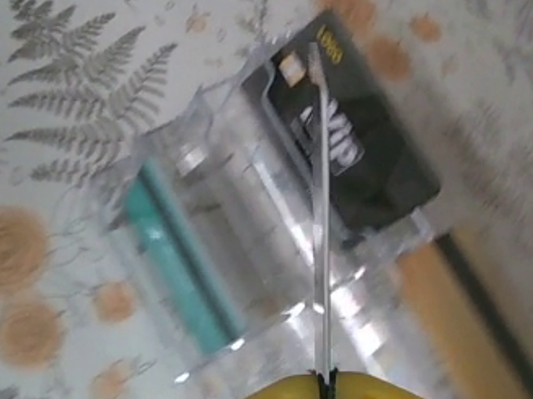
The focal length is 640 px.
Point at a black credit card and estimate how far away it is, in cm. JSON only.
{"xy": [383, 178], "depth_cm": 25.7}
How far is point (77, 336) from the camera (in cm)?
29.1
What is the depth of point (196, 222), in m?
0.33
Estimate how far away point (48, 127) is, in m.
0.32
